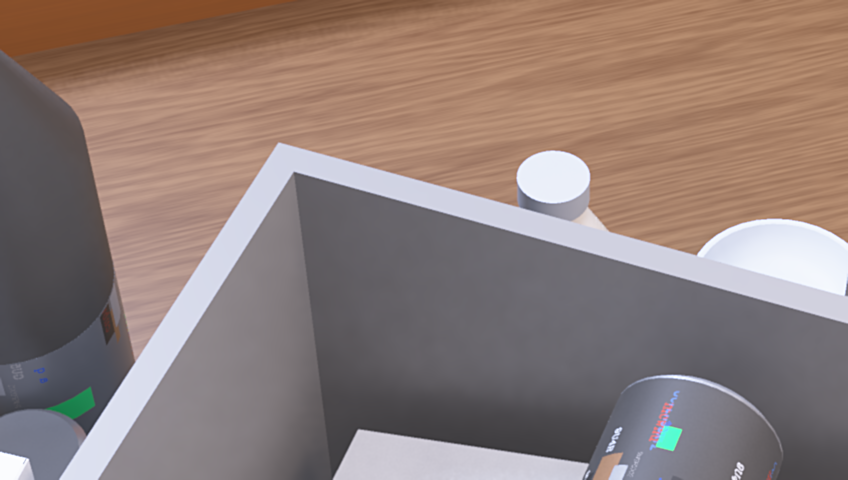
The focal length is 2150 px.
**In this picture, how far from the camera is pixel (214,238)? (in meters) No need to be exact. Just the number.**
1.13

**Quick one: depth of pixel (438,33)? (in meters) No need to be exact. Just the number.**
1.23

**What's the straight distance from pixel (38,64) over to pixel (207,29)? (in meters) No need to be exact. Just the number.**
0.10

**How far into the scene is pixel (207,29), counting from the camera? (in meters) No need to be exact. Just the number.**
1.24

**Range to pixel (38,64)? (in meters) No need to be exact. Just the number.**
1.23

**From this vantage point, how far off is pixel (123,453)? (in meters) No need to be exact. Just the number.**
0.77

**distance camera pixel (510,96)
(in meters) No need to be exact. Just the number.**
1.19

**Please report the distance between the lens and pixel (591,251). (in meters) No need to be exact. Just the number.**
0.81

